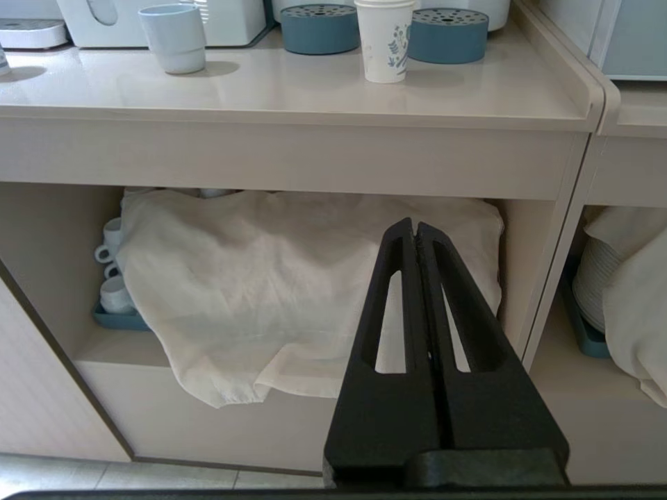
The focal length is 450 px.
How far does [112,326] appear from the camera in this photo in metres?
0.95

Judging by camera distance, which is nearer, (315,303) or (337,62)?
(337,62)

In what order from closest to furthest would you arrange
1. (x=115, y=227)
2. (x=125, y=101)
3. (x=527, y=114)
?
1. (x=527, y=114)
2. (x=125, y=101)
3. (x=115, y=227)

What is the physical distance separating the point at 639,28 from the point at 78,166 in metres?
0.69

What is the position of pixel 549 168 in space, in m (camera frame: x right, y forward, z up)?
(0.249, 0.502, 0.095)

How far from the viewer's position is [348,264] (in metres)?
0.77

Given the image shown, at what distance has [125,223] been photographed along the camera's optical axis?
92.0 centimetres

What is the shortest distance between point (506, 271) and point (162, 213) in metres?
0.65

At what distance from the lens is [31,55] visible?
740 millimetres

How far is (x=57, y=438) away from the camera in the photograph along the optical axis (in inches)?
42.64

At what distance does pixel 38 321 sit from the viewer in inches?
32.46

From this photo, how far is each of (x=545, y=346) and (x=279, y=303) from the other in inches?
20.05

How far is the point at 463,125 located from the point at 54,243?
0.74 m

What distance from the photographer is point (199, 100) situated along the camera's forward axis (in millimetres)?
552

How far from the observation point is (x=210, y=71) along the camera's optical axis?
2.105ft

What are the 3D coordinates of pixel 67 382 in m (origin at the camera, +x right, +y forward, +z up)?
(-0.510, 0.919, -0.257)

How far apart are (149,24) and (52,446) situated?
100.2 cm

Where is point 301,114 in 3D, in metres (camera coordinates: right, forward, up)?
(-0.035, 0.509, 0.150)

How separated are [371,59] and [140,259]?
57.3 cm

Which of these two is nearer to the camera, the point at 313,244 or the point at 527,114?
the point at 527,114

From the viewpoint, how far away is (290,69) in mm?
635

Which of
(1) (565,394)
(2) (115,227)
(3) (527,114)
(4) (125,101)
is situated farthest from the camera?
(2) (115,227)

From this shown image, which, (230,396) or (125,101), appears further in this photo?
(230,396)
